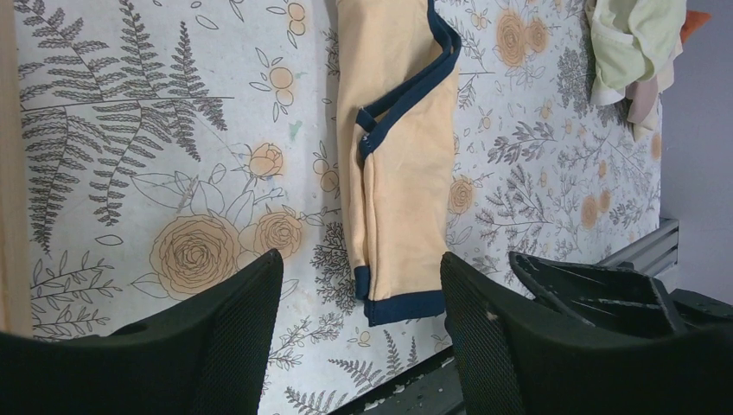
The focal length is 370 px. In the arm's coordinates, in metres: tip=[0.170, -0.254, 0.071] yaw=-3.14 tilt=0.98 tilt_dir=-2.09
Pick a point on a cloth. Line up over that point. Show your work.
Cloth: at (398, 54)
Spot straight below the gripper: (291, 239)
Offset right in the picture ≈ 0.052 m
Offset up in the picture ≈ 0.103 m
Picture right, in the arm's axes = (cos(yaw), sin(yaw)) = (cos(-3.14), sin(-3.14)) = (-1.000, -0.002)
Picture up, in the arm's axes = (-sin(yaw), cos(yaw)) = (0.002, -1.000)
Move = offset right × picture right + offset up × picture up = 0.052 × (-1.000, -0.002) + 0.103 × (0.002, -1.000) = (-0.052, -0.103) m
Goal = tip + move = (0.170, -0.254) + (-0.052, -0.103) = (0.118, -0.357) m
Length of the move = √((-0.052)² + (-0.103)²) = 0.115 m
Lined up already (within 0.02 m)? 0.115 ≥ 0.02, so no
